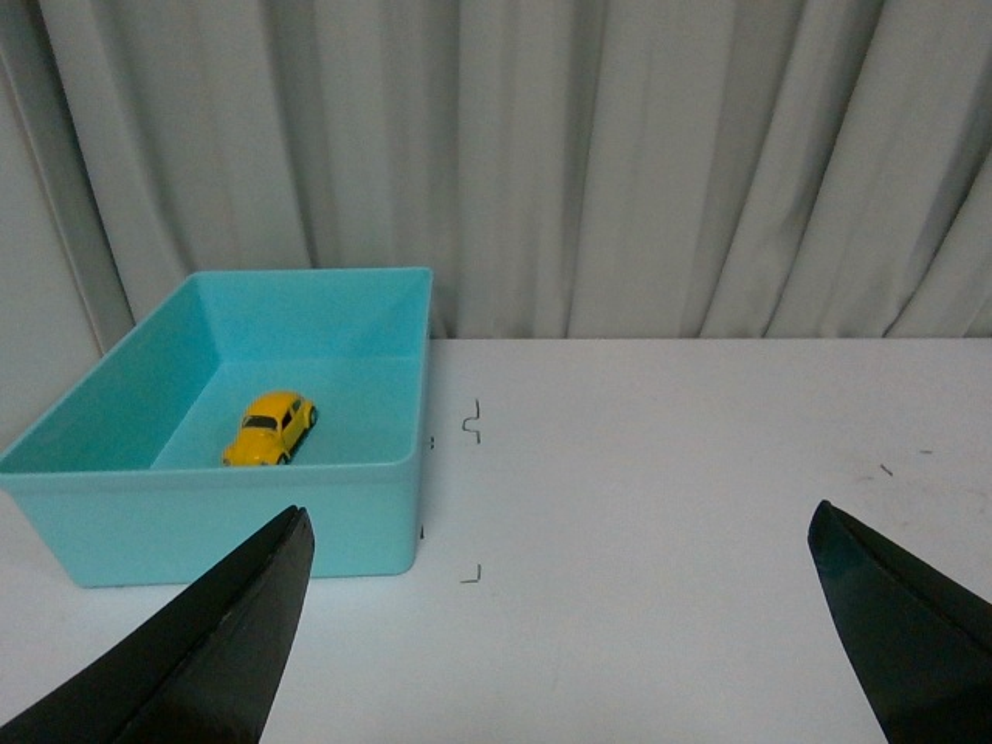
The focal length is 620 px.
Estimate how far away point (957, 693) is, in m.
0.073
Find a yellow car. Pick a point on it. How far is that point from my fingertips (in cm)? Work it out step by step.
Where the fingertips would meet: pixel (549, 511), depth ≈ 10.2 cm
Yellow car: pixel (276, 422), depth ≈ 47.3 cm
Forward = object depth - fingertip depth = 47.3 - 10.2 = 37.1 cm
Right of the fingertips ≈ -17.6 cm
Down from the fingertips ≈ 1.0 cm
Straight-line distance = √(forward² + right² + down²) = √(37.1² + (-17.6)² + 1.0²) = 41.1 cm
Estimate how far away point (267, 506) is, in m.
0.357
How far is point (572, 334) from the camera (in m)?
0.655
